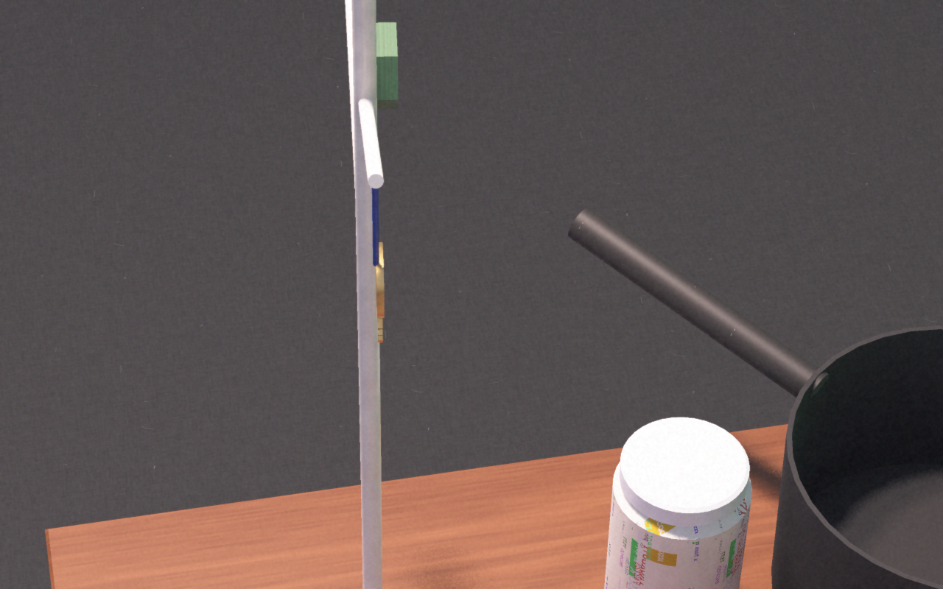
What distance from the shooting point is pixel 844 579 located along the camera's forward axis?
4.466 feet

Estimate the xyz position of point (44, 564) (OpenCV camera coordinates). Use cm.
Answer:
(-40.2, 25.4, 240.0)

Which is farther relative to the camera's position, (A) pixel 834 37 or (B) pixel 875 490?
(A) pixel 834 37

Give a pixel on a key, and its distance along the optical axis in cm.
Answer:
[380, 294], 103.8 cm

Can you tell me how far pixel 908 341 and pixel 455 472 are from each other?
0.28m

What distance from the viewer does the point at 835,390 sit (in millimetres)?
1463

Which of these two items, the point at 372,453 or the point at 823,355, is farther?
the point at 823,355

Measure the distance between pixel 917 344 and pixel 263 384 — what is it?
3.944 ft

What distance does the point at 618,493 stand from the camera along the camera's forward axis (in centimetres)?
137.3

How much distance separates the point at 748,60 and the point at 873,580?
66.17 inches

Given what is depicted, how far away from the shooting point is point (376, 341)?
3.958 feet

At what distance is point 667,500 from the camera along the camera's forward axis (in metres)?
1.35

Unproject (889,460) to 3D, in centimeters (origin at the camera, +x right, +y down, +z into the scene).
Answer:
(25.2, 10.0, 153.3)

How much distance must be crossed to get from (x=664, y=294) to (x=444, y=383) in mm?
1128

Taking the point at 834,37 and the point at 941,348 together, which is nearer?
the point at 941,348

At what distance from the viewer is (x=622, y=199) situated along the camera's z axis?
2.79 meters

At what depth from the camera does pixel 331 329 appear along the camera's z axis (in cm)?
263.3

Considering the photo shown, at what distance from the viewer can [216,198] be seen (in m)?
2.78
